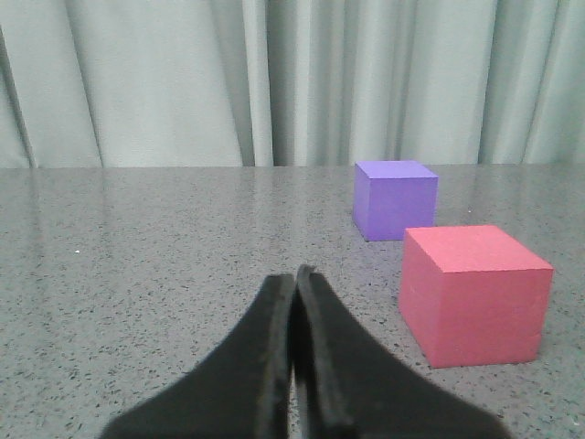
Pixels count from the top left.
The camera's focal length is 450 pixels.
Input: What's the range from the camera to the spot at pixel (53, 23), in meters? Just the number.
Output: 0.566
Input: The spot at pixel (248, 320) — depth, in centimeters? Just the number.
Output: 9.2
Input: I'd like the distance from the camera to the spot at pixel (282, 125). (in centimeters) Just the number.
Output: 66.4
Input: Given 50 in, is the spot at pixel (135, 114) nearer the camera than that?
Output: Yes
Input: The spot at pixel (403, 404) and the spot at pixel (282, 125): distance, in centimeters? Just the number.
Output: 61.9
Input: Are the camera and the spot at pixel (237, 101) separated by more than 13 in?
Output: Yes
